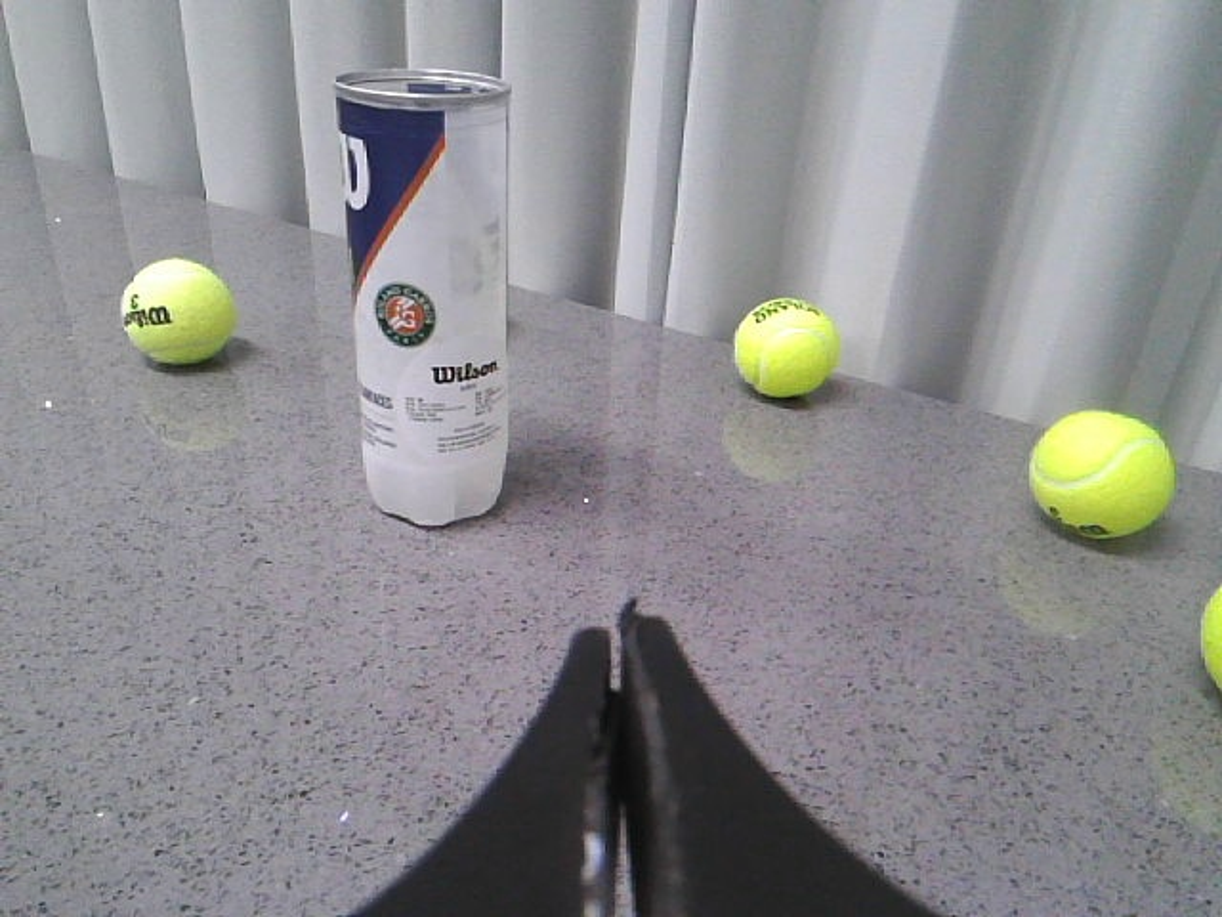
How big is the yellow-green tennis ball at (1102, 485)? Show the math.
Real size ≈ 6.6 cm
Endpoints: (1102, 411), (1102, 537)
Size in pixels = 537 − 411 = 126 px
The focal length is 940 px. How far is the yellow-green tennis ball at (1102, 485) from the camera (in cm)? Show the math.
Distance = focal length × real size / size in pixels = 940 × 6.6 / 126 = 49.2 cm
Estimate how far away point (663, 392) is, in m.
0.634
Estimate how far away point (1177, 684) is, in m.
0.410
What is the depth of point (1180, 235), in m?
0.572
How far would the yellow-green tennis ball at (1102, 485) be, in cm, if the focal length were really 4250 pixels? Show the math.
Distance = focal length × real size / size in pixels = 4250 × 6.6 / 126 = 222.6 cm
